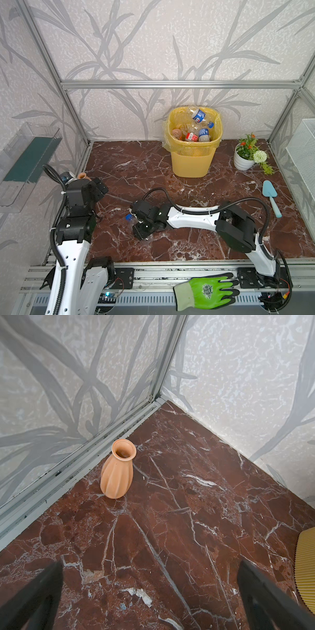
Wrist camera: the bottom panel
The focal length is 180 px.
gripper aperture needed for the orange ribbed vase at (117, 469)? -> approx. 5.2 cm
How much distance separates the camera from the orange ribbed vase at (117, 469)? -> approx. 28.3 cm
